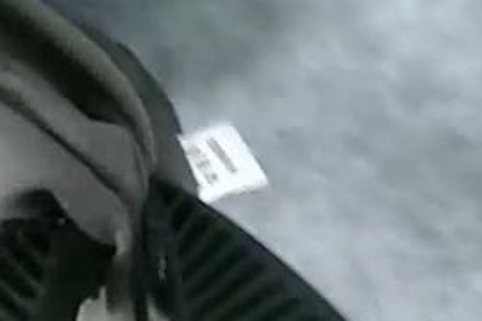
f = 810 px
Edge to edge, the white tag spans 1.5 cm.
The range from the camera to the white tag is 19.8 cm.
